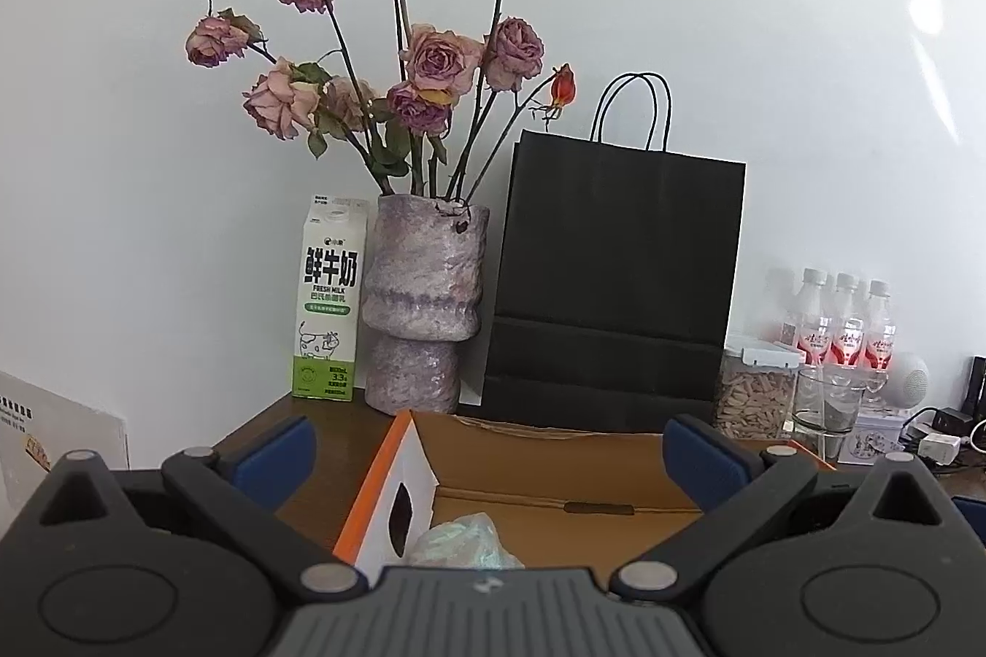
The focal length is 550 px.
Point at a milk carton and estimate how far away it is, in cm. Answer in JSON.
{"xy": [322, 361], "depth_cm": 60.8}
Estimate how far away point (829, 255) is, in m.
0.66
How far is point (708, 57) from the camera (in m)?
0.65
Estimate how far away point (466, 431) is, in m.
0.41
